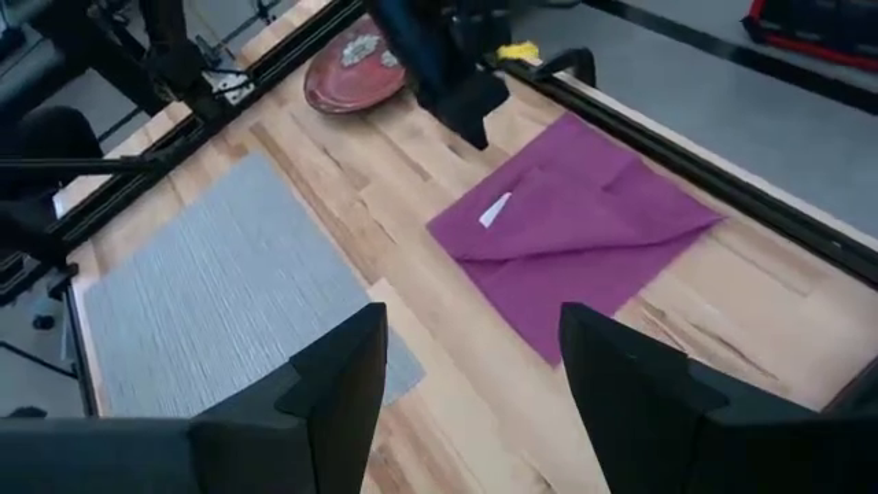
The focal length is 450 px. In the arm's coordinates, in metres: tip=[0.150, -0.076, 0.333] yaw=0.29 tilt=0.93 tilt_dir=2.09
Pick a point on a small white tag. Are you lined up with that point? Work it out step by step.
Small white tag: pixel (495, 212)
Going straight down, the gripper lands at: (560, 460)
Gap right in the picture ≈ -0.037 m
Gap up in the picture ≈ 0.267 m
Picture right, in the arm's axes = (cos(yaw), sin(yaw)) = (cos(0.29), sin(0.29)) = (0.958, 0.286)
Picture up, in the arm's axes = (-sin(yaw), cos(yaw)) = (-0.286, 0.958)
Move = gap right * picture right + gap up * picture up = -0.037 * (0.958, 0.286) + 0.267 * (-0.286, 0.958) = (-0.112, 0.245) m
New position = tip + move = (0.150, -0.076) + (-0.112, 0.245) = (0.038, 0.169) m
Distance to move = sqrt((-0.112)^2 + 0.245^2) = 0.269 m
Lined up (within 0.02 m)? 0.269 >= 0.02, so no
